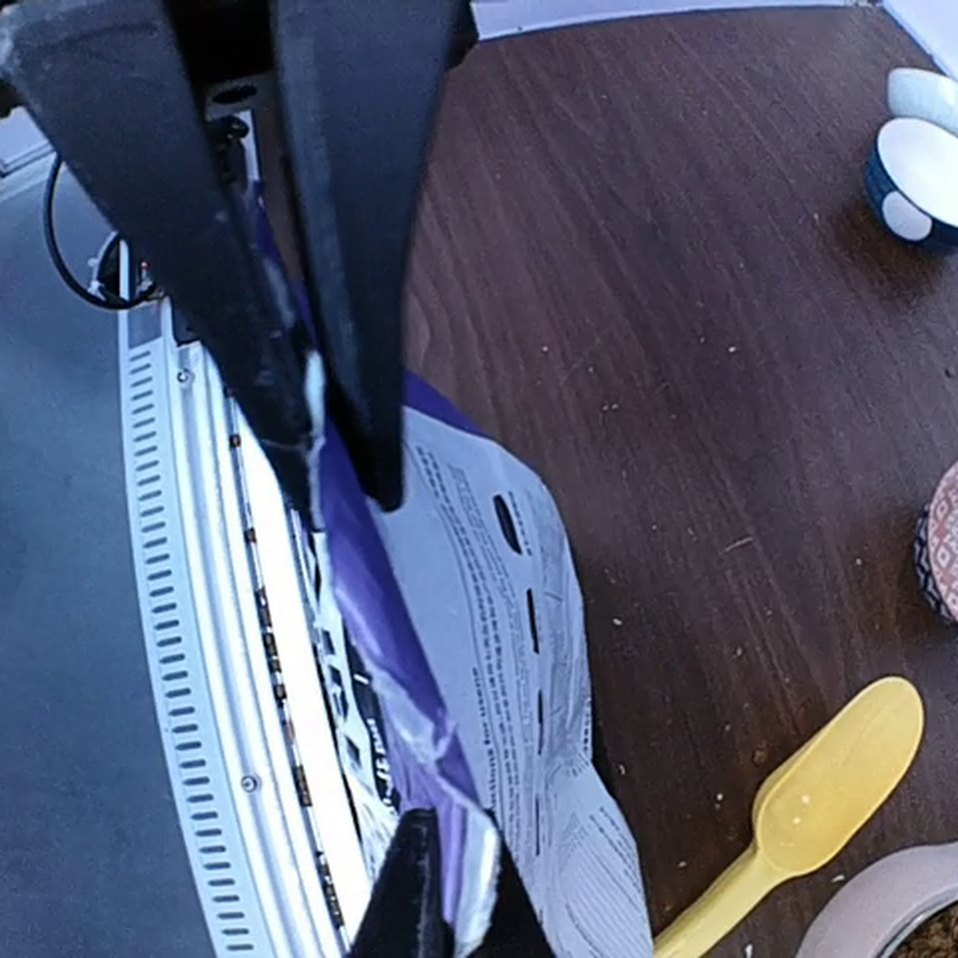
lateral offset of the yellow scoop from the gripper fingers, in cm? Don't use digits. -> Right twenty centimetres
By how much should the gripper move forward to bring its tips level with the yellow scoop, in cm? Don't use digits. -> Fourteen centimetres
